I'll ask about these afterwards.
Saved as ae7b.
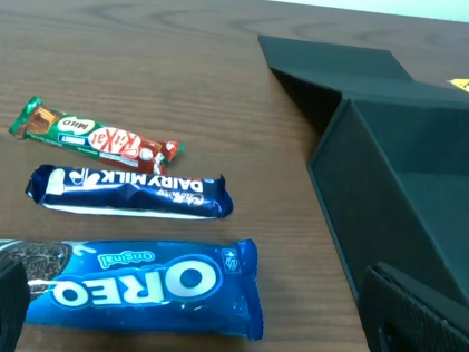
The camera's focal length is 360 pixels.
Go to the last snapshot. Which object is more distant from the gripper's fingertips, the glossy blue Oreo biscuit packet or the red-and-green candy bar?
The red-and-green candy bar.

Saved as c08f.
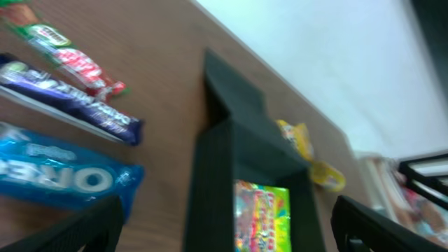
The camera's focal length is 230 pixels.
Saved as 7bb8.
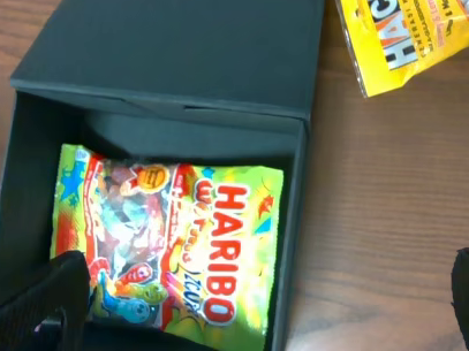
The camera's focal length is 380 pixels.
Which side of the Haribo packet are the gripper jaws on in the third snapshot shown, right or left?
Right.

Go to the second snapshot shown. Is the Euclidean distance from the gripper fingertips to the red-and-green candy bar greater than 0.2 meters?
Yep.

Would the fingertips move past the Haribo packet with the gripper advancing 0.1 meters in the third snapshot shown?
Nope.

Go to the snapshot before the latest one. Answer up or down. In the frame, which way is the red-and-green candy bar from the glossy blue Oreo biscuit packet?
Up.

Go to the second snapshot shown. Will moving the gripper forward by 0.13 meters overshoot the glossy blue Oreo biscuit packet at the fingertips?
Yep.

